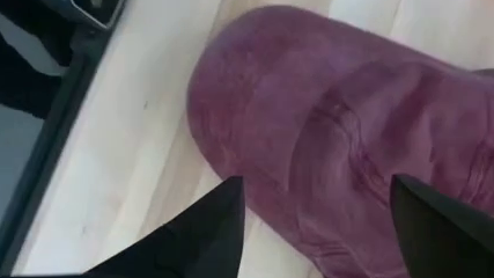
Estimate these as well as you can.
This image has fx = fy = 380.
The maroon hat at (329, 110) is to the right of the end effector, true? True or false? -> true
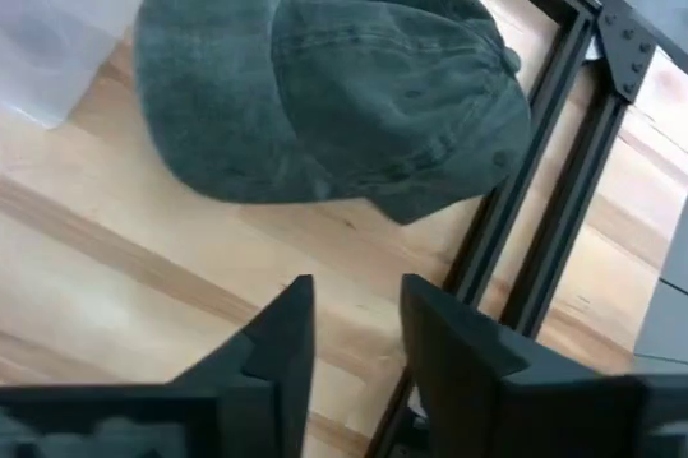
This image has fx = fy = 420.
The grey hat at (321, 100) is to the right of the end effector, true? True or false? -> false
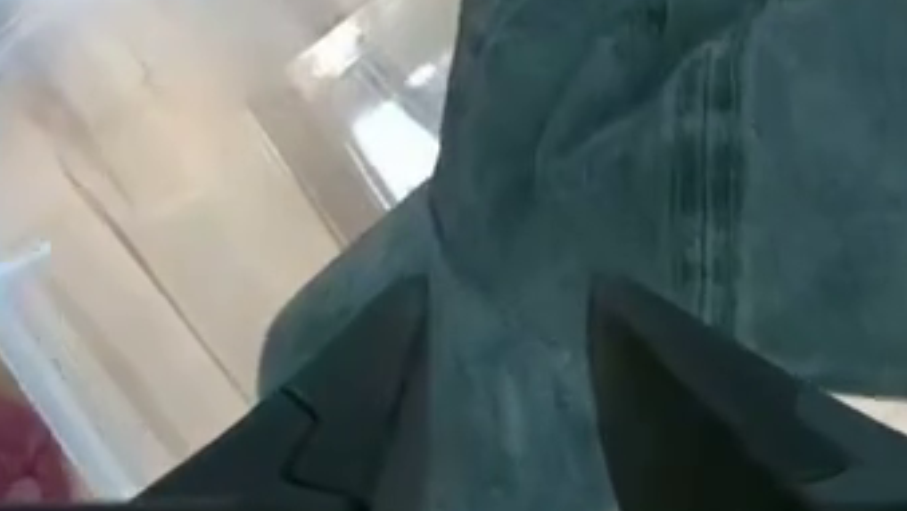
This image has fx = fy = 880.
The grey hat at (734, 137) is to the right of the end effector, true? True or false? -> true
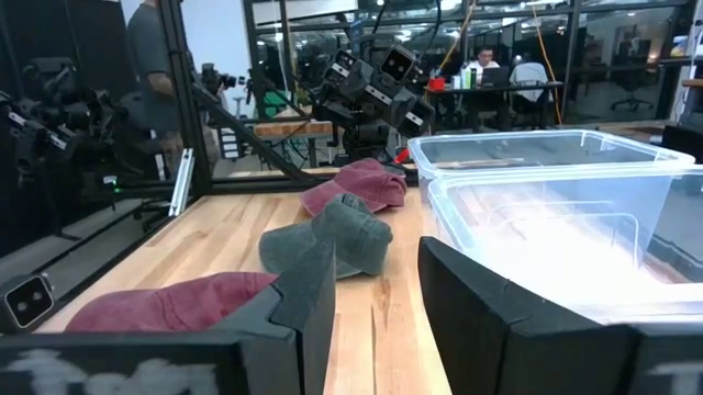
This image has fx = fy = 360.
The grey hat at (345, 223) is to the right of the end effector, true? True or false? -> false
